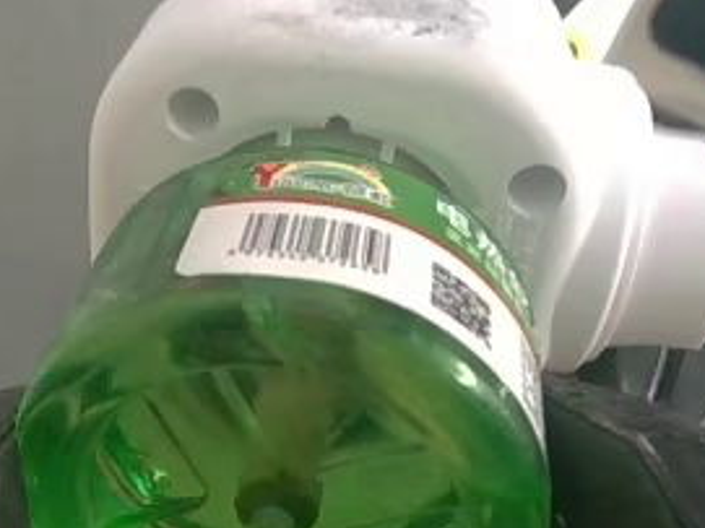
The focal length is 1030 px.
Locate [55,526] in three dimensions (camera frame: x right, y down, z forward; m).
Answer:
(-0.026, 0.023, 0.088)

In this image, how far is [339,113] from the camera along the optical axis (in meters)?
0.107

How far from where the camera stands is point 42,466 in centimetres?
8.4

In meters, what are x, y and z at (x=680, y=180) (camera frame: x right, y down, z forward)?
(0.049, -0.013, 0.167)

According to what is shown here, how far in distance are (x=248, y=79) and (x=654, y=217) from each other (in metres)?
0.080

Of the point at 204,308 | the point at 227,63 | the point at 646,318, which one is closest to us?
the point at 204,308

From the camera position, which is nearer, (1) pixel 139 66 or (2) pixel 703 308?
(1) pixel 139 66

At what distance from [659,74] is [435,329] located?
0.417 ft

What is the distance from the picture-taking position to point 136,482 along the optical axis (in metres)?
0.087

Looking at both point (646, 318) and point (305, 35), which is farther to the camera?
point (646, 318)

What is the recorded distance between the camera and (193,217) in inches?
3.45

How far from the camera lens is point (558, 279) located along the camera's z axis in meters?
0.112

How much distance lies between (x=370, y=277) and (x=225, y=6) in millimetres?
39

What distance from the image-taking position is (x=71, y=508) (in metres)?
0.087

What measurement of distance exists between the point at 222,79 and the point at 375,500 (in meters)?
0.044

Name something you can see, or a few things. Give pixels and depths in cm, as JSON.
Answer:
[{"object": "green liquid bottle", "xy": [277, 459], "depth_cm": 8.5}]

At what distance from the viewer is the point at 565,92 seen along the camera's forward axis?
0.112 metres

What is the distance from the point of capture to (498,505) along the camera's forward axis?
8.5cm
